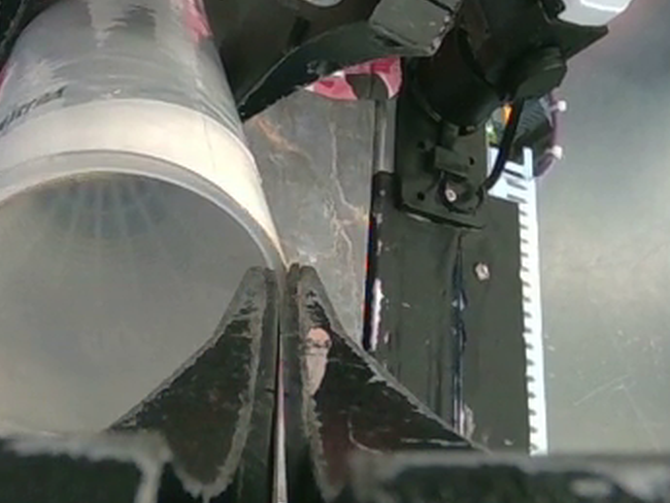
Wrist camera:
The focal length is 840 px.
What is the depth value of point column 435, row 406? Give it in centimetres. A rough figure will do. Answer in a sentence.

I'd estimate 52 cm.

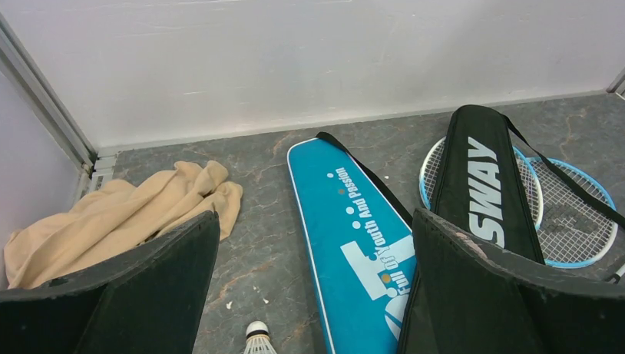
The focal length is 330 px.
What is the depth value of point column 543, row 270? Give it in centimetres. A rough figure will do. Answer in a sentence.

I'd estimate 8 cm.

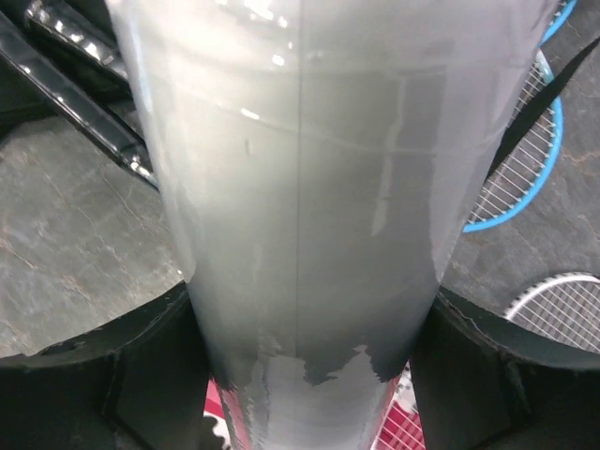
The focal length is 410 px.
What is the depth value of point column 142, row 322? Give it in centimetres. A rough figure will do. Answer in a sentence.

I'd estimate 9 cm.

